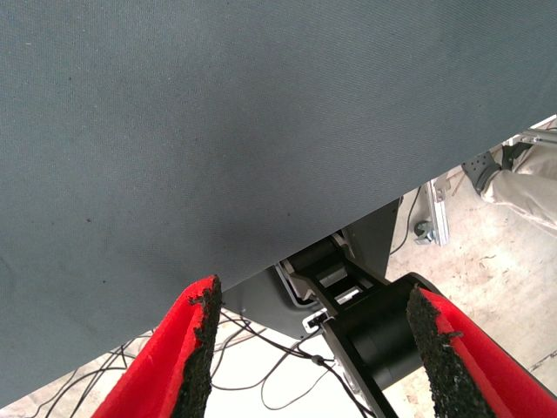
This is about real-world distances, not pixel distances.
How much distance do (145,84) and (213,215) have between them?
0.251ft

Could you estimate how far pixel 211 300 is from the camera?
8.7 centimetres

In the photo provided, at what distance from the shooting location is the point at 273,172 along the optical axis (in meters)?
0.198

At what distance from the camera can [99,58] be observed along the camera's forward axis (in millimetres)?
154

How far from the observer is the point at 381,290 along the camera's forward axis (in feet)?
1.731

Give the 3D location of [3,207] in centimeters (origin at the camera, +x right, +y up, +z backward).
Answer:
(-13.8, 0.2, -16.4)

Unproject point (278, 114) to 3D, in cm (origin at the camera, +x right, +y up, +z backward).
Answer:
(-0.4, 5.4, -18.7)

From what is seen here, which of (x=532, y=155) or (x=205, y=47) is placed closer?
(x=205, y=47)

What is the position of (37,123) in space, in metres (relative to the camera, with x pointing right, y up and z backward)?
(-0.115, 0.042, -0.156)

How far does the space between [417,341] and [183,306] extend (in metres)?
0.065

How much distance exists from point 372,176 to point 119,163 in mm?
148

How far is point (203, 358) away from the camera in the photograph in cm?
7.6

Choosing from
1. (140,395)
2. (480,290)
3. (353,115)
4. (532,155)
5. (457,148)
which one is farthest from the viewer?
(480,290)

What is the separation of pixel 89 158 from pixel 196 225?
2.53 inches

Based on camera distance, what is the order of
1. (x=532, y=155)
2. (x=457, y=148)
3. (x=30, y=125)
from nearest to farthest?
(x=30, y=125), (x=457, y=148), (x=532, y=155)

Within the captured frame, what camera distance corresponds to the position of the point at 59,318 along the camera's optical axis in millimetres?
190

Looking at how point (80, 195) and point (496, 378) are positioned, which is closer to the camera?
point (496, 378)

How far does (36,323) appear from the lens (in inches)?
7.36

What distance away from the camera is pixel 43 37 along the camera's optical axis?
0.479 ft

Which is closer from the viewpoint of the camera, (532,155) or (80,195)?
(80,195)

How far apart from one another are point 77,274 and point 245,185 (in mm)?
105

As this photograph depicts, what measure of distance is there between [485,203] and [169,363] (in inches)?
63.33

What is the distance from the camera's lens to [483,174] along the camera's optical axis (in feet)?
4.281
